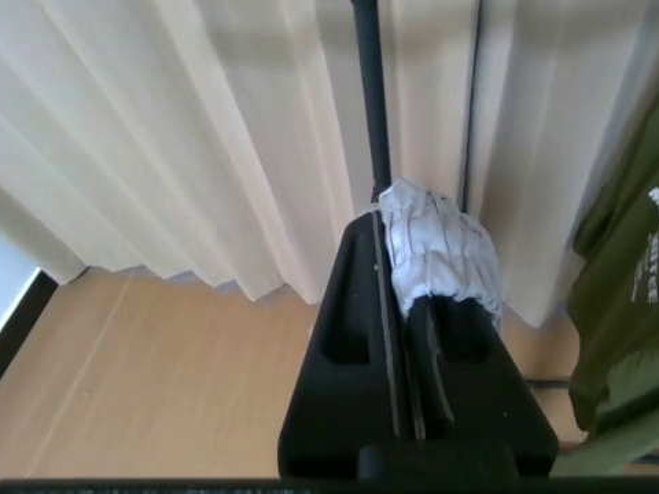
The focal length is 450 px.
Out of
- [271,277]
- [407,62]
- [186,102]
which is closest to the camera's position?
[407,62]

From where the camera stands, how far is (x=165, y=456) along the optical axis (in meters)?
1.255

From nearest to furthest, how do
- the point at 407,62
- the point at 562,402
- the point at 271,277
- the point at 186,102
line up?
the point at 407,62 → the point at 186,102 → the point at 562,402 → the point at 271,277

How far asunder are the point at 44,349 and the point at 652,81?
5.837 feet

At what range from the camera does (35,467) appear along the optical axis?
52.20 inches

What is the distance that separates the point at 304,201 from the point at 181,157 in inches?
10.46

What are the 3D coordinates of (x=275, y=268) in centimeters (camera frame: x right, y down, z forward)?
(-15.8, 6.1, 133.8)

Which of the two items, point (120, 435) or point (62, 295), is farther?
point (62, 295)

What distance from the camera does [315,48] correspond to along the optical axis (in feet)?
2.191

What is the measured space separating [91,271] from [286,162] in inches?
44.52

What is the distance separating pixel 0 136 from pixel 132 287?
0.665 metres

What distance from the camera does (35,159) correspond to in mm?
1092

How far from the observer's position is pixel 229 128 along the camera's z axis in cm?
85.0

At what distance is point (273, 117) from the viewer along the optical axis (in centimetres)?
79.9

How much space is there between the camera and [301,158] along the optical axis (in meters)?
0.890

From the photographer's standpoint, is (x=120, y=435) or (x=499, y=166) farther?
(x=120, y=435)

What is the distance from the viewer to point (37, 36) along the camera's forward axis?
0.760 m

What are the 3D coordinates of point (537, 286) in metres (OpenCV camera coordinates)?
(0.506, 0.094, 1.058)

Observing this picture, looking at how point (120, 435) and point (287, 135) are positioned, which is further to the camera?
point (120, 435)

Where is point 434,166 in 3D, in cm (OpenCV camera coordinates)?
(19.3, -14.8, 81.1)

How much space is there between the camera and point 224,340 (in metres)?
1.398

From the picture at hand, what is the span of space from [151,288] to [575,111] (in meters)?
1.376

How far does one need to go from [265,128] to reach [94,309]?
1.112 metres
